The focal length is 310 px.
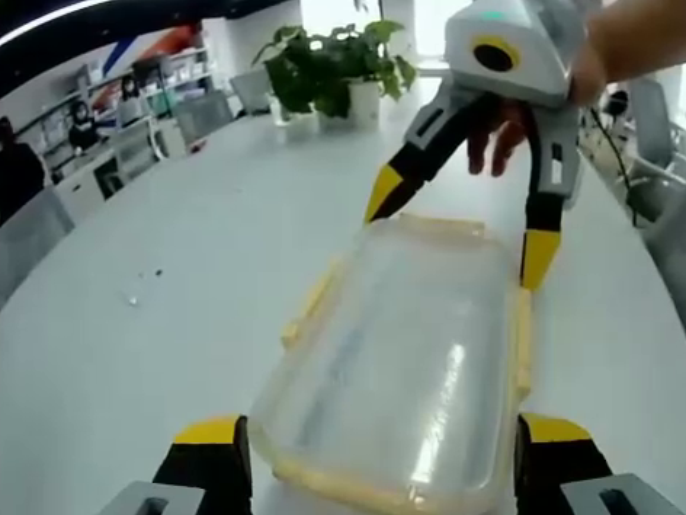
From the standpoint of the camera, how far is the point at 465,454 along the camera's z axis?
0.125m

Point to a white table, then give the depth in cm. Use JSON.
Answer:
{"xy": [143, 303], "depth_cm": 29.9}

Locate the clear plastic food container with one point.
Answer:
(403,361)

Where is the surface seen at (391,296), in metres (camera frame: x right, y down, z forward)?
(0.035, 0.027, 0.217)

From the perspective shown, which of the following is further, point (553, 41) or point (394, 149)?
point (394, 149)

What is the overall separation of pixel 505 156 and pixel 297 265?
21.9 cm

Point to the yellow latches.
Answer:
(311, 306)

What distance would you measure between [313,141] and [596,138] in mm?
4076

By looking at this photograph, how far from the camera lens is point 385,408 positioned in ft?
0.508

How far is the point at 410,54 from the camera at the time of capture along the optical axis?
4320mm

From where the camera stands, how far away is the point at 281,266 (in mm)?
310

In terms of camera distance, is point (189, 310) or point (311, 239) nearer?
point (189, 310)

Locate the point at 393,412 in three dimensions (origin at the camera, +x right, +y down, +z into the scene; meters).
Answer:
(0.026, 0.084, 0.152)

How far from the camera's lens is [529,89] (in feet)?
0.431

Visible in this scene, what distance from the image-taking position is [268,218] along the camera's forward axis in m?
0.396

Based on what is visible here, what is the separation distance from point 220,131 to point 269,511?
1.185 meters

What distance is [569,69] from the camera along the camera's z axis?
0.117 m

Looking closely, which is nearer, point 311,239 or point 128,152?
point 311,239

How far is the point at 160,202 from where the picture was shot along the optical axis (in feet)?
1.783

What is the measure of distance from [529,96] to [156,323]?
365 mm
